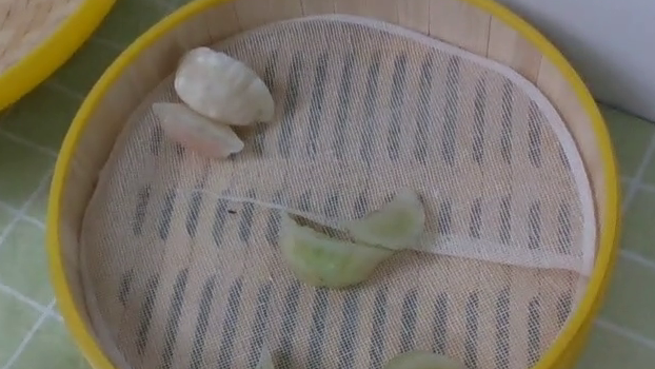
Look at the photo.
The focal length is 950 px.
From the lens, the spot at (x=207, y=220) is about 479 mm away.
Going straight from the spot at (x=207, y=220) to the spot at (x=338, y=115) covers 89 mm.
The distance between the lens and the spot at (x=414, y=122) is 497 mm.
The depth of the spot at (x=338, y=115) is 503 mm.
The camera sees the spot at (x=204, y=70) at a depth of 484 mm.
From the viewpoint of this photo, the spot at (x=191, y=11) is 492 mm away.
